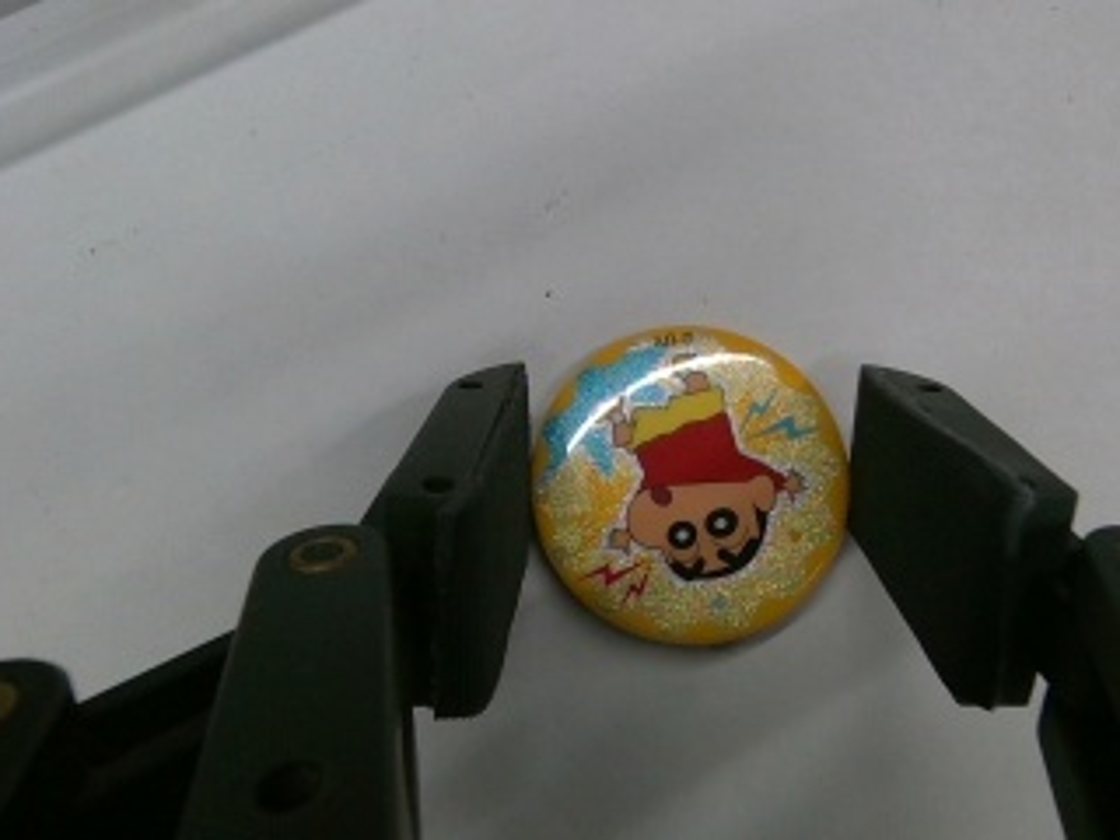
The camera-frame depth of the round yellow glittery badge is 4.1 inches.
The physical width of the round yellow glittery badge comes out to 1.5 inches.
